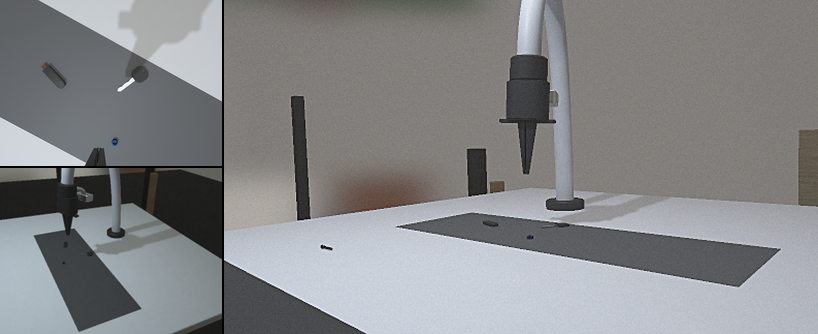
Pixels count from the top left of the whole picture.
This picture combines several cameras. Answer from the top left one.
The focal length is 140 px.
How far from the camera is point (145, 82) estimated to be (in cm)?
22.2

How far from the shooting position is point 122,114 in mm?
229

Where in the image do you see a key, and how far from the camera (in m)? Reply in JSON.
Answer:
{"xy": [136, 77], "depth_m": 0.218}

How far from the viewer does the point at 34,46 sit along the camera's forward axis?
22.3 centimetres

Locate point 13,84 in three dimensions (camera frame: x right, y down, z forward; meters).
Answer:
(-0.163, 0.003, 0.232)

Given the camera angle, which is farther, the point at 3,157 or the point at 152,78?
the point at 3,157

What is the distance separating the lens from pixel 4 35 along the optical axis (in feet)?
0.731

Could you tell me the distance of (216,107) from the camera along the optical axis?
0.221 m

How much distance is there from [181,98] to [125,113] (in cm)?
9.2

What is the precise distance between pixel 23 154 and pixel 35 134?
0.046 meters

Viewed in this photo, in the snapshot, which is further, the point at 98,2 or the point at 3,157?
the point at 3,157

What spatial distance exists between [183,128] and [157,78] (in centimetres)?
9.4

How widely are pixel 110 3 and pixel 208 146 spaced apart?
279mm

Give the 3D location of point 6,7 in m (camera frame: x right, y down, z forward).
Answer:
(-0.164, -0.119, 0.217)

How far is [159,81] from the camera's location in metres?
0.221

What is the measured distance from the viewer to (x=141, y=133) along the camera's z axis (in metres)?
0.232

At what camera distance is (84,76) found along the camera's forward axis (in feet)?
0.738

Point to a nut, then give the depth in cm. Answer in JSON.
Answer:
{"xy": [114, 143], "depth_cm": 23.3}

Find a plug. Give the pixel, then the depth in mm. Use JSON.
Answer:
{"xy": [53, 76], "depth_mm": 220}
